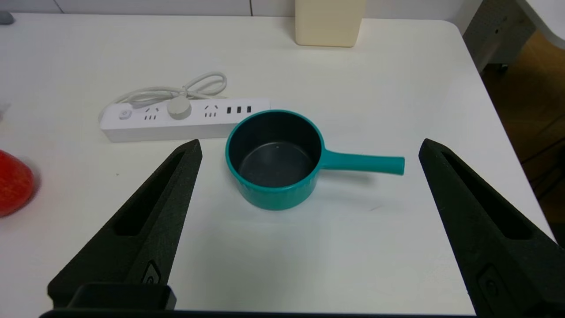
pixel (299,287) camera distance: 11.9in
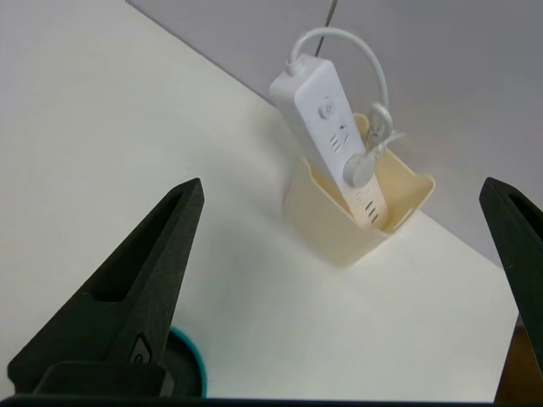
pixel (21,161) camera distance: 17.3in
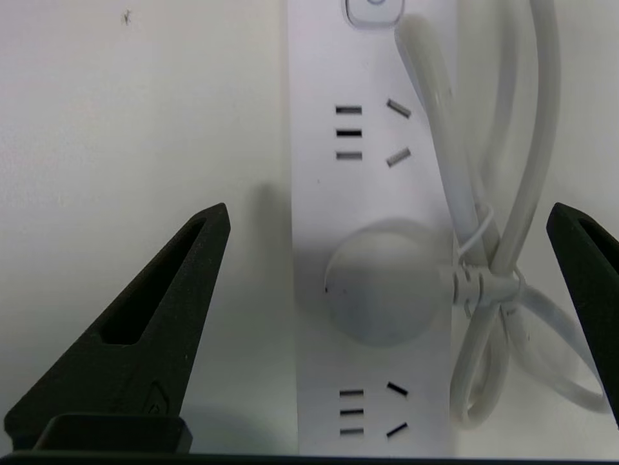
pixel (616,361) camera distance: 3.1in
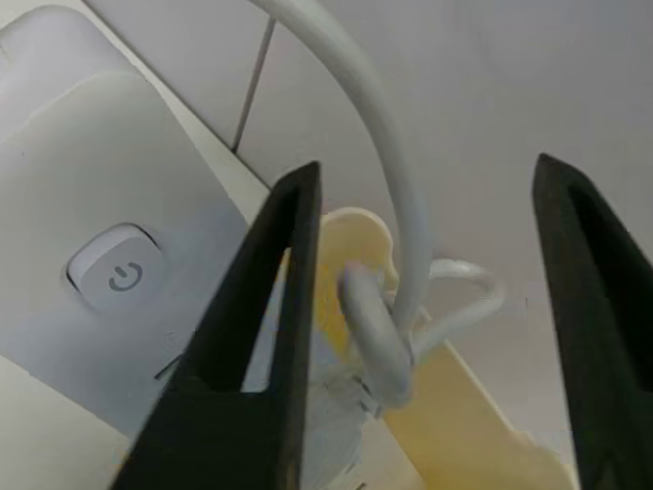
pixel (239,71) camera distance: 12.1in
